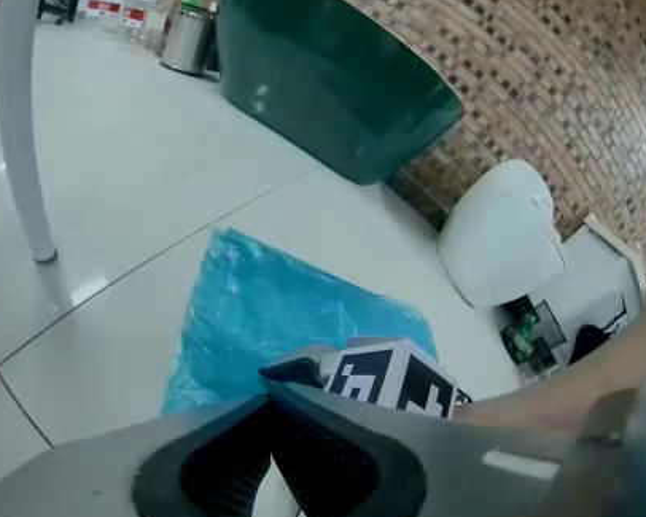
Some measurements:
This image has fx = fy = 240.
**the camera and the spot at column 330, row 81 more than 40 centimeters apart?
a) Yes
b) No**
a

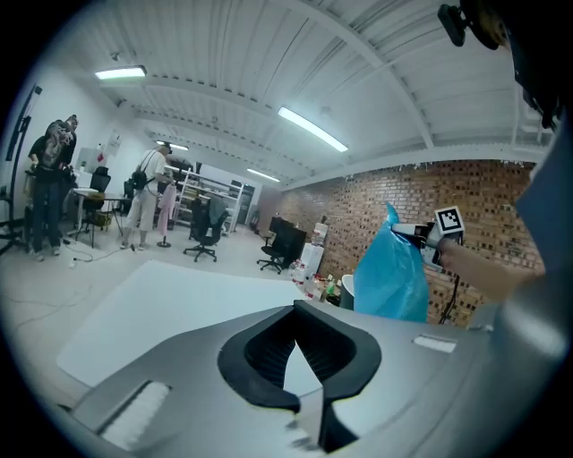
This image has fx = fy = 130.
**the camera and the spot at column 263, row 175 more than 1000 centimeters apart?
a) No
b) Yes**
a

